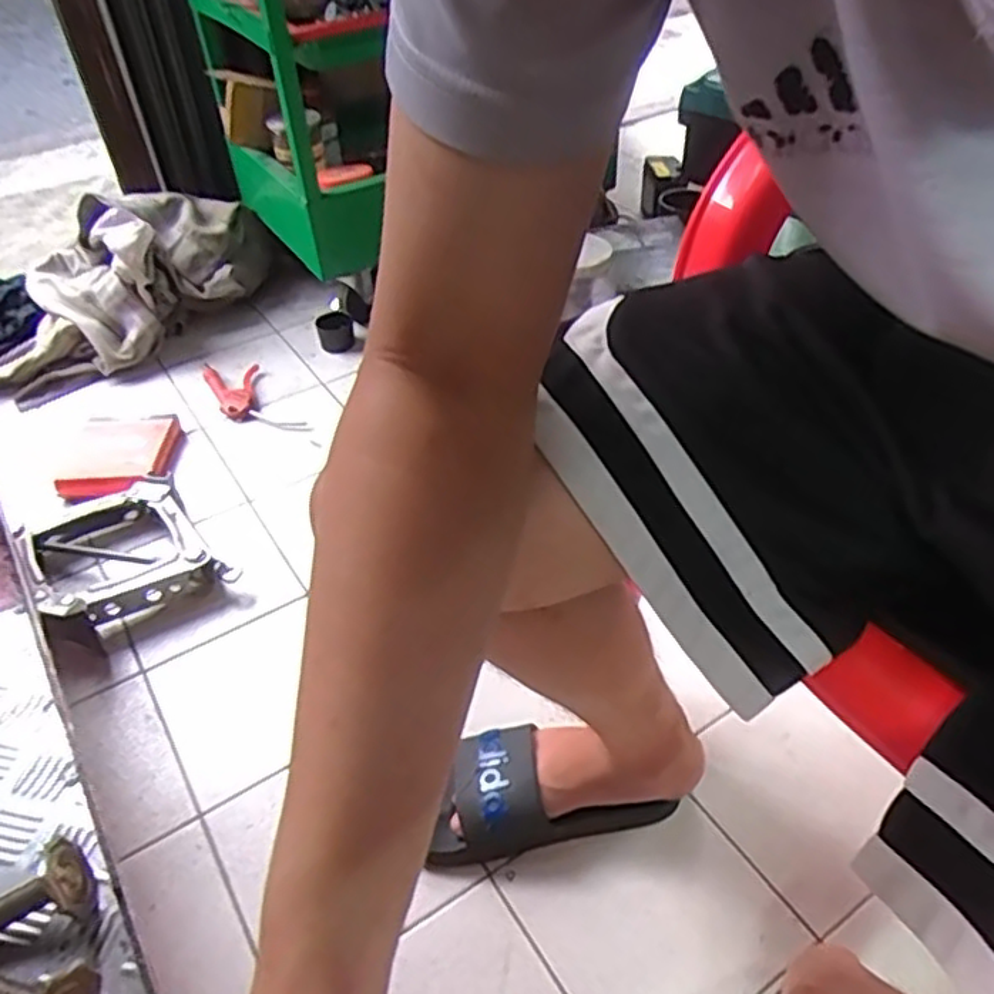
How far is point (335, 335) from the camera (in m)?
1.337
